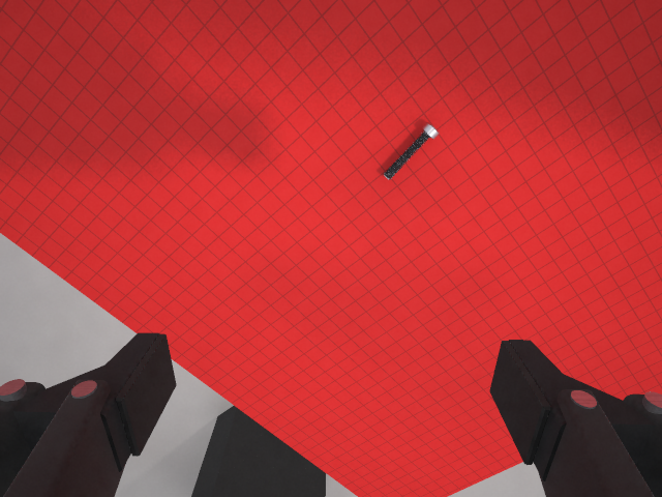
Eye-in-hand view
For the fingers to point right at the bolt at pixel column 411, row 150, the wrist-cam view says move up.
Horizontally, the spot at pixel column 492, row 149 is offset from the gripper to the right.
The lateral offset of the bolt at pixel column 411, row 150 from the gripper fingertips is 4.2 cm right.
